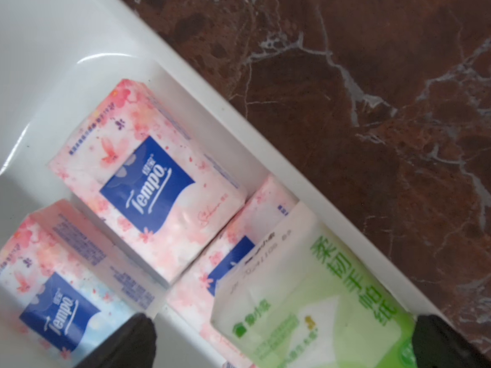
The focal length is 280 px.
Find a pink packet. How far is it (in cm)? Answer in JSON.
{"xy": [131, 162], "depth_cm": 12.4}
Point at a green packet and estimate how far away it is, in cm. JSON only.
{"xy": [305, 311], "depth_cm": 10.0}
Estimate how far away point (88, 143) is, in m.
0.123
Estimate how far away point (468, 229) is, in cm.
15.7
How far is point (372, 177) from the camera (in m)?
0.154
